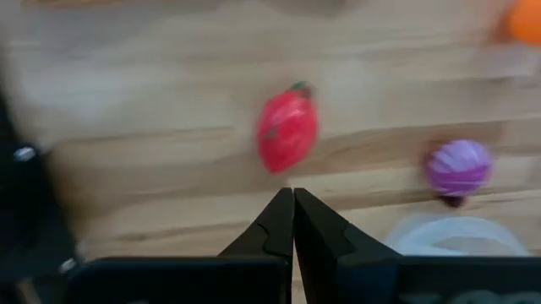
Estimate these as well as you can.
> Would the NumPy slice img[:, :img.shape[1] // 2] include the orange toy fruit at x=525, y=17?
no
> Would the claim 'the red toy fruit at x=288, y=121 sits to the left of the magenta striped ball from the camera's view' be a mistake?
no
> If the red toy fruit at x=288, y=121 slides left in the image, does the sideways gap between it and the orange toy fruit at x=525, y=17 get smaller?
no
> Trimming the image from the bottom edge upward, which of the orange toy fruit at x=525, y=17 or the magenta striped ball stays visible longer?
the orange toy fruit
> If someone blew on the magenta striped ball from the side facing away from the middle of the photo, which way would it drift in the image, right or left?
left
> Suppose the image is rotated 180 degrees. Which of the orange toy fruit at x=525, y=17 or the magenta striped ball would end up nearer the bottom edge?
the orange toy fruit
